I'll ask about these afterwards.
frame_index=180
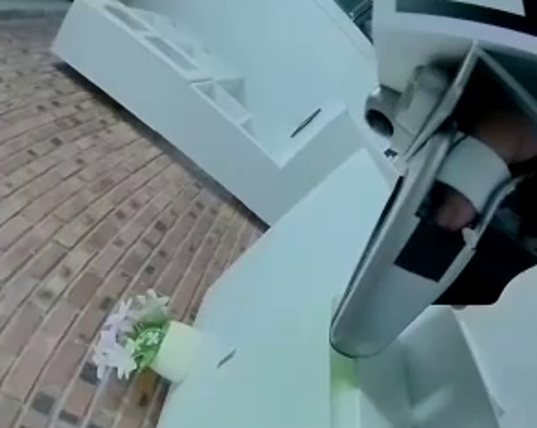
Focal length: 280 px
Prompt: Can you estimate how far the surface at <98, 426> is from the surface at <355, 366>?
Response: Approx. 593mm

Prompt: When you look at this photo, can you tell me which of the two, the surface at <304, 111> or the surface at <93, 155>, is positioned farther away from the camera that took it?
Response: The surface at <304, 111>

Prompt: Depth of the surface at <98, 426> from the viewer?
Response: Approx. 417mm

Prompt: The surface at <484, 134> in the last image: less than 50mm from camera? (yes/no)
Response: No

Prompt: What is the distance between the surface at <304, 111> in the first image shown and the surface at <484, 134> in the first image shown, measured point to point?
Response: Approx. 2240mm

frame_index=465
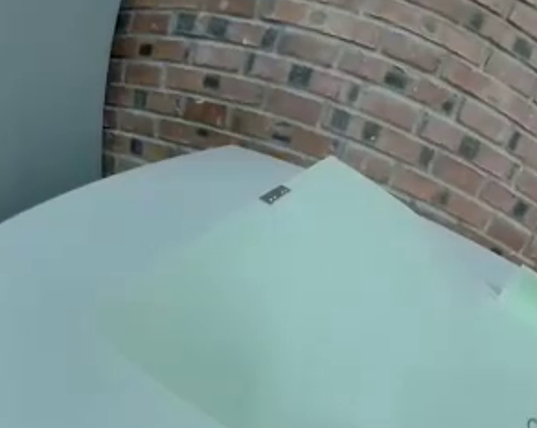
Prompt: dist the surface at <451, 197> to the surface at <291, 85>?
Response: Approx. 400mm

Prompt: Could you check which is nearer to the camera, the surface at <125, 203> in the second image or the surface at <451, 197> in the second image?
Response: The surface at <125, 203> in the second image

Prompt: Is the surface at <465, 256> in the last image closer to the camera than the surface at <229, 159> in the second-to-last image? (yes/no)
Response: Yes

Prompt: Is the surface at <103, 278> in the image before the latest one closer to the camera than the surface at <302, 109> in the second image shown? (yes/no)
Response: No

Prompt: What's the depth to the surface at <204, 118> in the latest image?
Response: Approx. 649mm

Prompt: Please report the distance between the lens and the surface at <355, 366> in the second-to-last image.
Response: Approx. 119mm

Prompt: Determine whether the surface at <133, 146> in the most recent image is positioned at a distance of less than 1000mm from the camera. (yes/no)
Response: Yes

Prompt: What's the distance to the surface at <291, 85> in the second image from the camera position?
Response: Approx. 574mm

